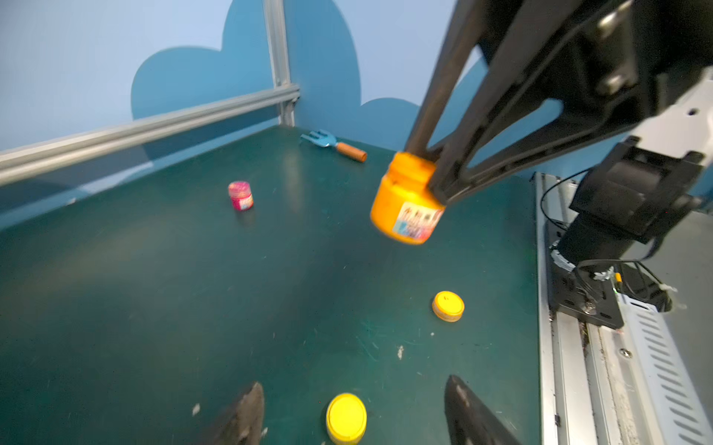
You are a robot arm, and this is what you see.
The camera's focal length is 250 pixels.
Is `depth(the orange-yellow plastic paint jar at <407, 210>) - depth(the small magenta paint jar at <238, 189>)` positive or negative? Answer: negative
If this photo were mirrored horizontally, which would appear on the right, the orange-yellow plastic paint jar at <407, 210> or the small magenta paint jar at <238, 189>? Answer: the small magenta paint jar
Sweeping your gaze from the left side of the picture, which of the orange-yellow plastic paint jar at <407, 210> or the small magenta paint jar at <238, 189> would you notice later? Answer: the orange-yellow plastic paint jar
